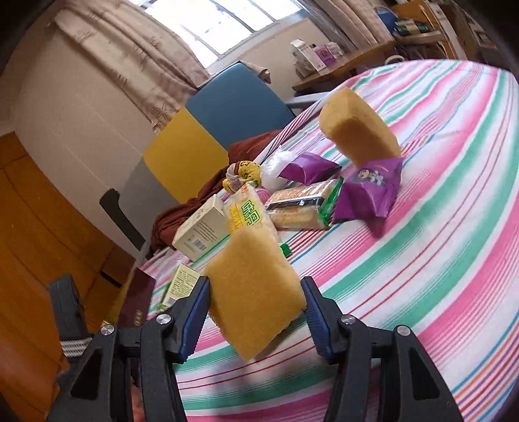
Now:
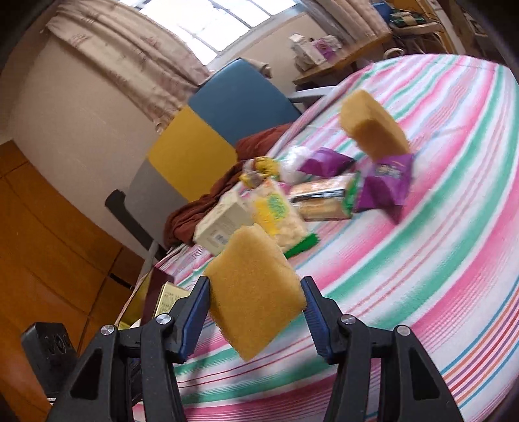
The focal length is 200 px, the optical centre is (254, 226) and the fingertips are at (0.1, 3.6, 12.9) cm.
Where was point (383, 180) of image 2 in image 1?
[364, 187]
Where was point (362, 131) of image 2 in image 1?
[342, 131]
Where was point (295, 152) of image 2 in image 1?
[278, 157]
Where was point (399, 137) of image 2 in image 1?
[388, 141]
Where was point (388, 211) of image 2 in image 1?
[368, 222]
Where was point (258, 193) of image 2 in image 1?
[234, 199]
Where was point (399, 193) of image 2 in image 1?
[382, 202]
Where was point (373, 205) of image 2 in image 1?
[352, 216]
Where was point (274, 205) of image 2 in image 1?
[247, 212]
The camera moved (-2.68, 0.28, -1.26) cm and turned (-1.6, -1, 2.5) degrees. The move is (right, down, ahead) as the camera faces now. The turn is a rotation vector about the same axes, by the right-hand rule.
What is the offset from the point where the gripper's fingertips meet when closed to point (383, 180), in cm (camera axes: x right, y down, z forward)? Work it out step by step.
Same point in image 1: (364, 187)
Lens distortion: too large to triangulate
Depth by eye ≈ 13.1 cm
Right of the camera ≈ 10.2 cm
Down from the camera ≈ -3.6 cm
Offset = (right, down, depth) - fingertips = (10.2, -3.6, 13.1) - (0.1, 3.6, 12.9) = (10.1, -7.2, 0.2) cm
Would the fingertips close on that exact spot? no
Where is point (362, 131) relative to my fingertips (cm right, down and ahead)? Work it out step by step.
Same point in image 1: (342, 131)
Lens distortion: too large to triangulate
Depth by eye ≈ 14.6 cm
Right of the camera ≈ 9.7 cm
Down from the camera ≈ -8.6 cm
Offset = (right, down, depth) - fingertips = (9.7, -8.6, 14.6) - (0.1, 3.6, 12.9) = (9.6, -12.2, 1.7) cm
Would the fingertips close on that exact spot? no
